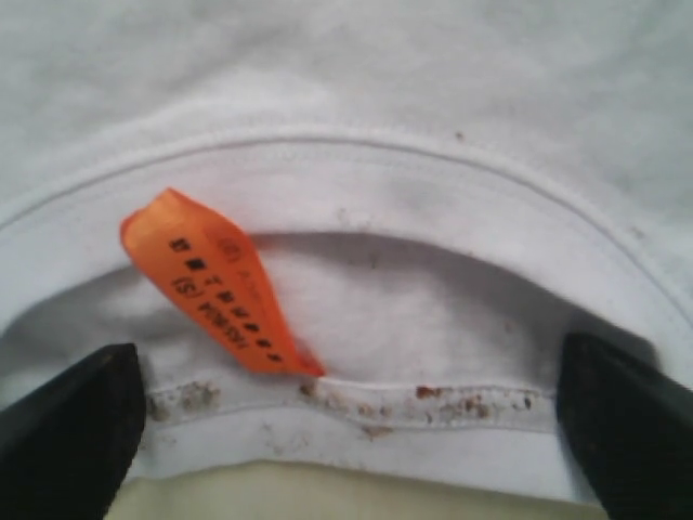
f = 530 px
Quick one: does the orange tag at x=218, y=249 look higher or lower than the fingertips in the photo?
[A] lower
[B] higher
[B]
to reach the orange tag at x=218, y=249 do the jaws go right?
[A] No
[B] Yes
[A]
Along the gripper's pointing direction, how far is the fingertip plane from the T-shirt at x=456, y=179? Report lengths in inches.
0.3in.
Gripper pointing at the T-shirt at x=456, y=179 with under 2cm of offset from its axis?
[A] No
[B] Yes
[A]
